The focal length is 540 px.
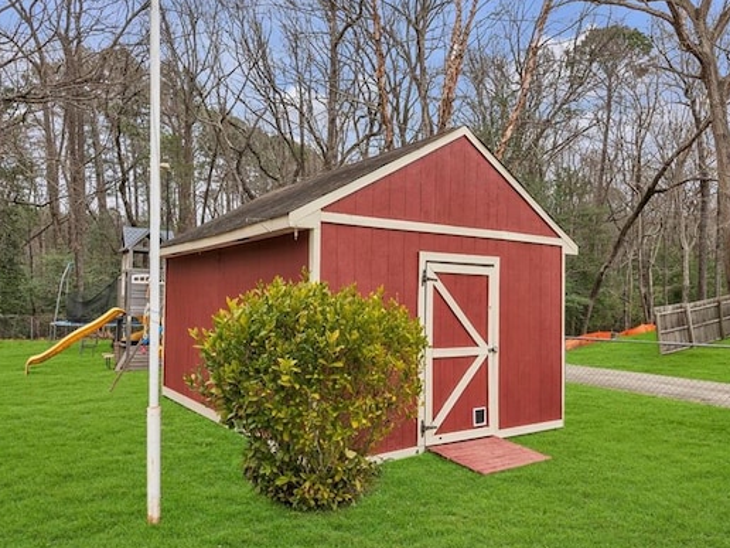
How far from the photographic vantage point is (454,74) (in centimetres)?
1342

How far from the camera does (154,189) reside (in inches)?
146

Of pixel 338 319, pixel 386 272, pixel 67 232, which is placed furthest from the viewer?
pixel 67 232

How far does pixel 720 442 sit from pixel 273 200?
594cm

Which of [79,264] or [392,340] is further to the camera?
[79,264]

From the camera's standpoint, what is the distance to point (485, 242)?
5961 millimetres

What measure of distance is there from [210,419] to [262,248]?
2.28 m

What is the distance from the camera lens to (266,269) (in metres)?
5.51

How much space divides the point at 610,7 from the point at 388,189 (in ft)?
49.1

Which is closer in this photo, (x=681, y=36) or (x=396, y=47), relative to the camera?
(x=681, y=36)

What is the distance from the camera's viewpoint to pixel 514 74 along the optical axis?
17.4 meters

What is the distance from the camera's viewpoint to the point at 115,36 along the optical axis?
8.88 metres

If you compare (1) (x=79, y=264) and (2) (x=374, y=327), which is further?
(1) (x=79, y=264)

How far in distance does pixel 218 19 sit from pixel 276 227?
16.6 m

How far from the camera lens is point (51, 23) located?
735 cm

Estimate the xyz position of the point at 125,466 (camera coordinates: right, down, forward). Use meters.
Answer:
(-2.10, 1.68, 4.78)

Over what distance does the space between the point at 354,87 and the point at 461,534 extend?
16240 millimetres

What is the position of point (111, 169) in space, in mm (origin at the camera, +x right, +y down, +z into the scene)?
(-9506, -3921, 20294)

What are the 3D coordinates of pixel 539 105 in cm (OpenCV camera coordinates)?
(561, -541, 1748)

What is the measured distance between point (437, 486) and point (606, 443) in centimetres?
235

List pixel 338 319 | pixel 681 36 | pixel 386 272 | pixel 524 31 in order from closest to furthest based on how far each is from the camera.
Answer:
pixel 338 319 < pixel 386 272 < pixel 681 36 < pixel 524 31

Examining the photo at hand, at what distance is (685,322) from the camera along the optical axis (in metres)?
12.3

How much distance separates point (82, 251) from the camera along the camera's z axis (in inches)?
708
